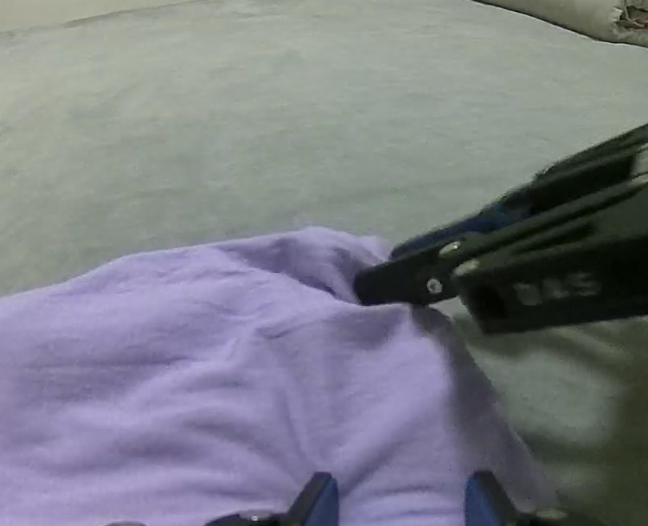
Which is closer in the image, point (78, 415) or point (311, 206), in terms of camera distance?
point (78, 415)

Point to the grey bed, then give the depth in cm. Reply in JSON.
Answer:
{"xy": [229, 120], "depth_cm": 48.0}

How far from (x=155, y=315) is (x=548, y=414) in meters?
0.139

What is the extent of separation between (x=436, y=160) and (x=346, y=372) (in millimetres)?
252

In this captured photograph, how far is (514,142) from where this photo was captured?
0.434 metres

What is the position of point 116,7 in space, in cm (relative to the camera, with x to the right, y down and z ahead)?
(-89.4, -109.7, 226.6)

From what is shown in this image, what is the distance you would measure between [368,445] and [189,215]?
8.25 inches

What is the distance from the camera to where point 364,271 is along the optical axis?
202 millimetres

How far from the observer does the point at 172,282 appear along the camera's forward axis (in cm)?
20.3

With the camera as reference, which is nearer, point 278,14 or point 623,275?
point 623,275

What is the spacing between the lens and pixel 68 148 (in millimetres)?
453

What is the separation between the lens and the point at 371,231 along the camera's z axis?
0.311 m

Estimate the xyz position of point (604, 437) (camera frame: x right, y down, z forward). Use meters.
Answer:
(0.097, 0.059, 0.185)

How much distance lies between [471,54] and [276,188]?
1.593 feet

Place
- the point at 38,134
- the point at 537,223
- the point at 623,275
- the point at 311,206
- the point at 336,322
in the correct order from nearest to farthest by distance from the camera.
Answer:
the point at 623,275 < the point at 537,223 < the point at 336,322 < the point at 311,206 < the point at 38,134

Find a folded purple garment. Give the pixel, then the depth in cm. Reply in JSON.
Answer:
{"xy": [181, 408], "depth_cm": 16.1}

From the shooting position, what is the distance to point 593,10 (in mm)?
977

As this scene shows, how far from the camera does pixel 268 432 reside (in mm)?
160

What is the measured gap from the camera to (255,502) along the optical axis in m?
0.147
